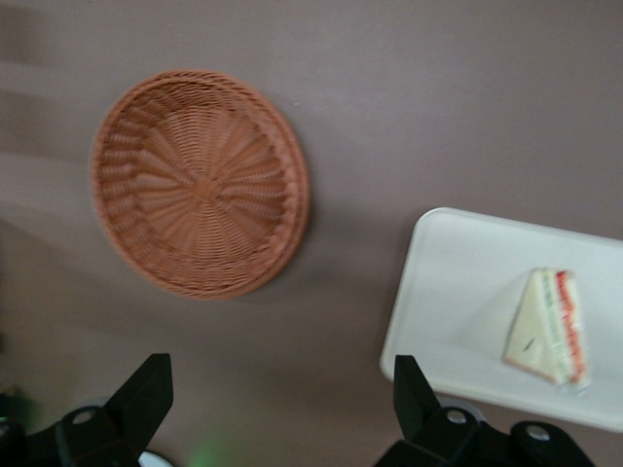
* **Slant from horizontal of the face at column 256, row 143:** 1 degree
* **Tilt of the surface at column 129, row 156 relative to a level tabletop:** 56 degrees
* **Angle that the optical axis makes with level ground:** 75 degrees
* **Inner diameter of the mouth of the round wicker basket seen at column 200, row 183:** 27.4 centimetres
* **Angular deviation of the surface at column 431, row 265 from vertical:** 89 degrees
